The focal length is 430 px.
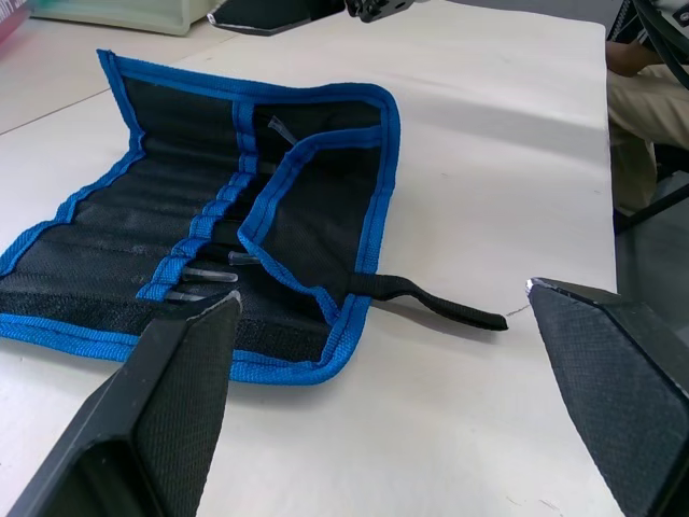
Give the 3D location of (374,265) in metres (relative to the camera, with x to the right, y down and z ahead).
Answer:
(0.014, 0.004, 0.197)

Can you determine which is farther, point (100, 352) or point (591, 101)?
point (591, 101)

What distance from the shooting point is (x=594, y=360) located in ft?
0.24

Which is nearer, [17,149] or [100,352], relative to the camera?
[100,352]

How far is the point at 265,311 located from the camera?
0.17m

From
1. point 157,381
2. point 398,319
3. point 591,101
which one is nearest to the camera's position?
point 157,381

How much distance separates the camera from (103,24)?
444 millimetres

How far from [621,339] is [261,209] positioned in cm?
16.2

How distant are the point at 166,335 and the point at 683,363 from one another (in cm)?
8.0

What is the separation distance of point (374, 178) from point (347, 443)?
14.8 cm

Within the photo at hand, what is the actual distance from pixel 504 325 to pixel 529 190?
0.12 meters

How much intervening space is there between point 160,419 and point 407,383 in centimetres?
11.1

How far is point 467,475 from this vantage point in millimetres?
136

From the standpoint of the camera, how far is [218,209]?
21.5cm

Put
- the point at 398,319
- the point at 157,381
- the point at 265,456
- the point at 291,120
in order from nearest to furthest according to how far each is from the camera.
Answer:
the point at 157,381 < the point at 265,456 < the point at 398,319 < the point at 291,120

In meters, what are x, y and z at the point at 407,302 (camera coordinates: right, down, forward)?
(0.028, 0.020, 0.189)

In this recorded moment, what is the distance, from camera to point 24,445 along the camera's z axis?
13.2cm

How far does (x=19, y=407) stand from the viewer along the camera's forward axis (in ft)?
0.46

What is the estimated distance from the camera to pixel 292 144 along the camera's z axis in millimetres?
240

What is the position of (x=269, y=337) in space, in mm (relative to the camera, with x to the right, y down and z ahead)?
(-28, 30, 157)

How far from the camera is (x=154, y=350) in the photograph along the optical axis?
68 mm

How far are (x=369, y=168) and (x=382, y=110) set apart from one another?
0.03 m

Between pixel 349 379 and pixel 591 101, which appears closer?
pixel 349 379
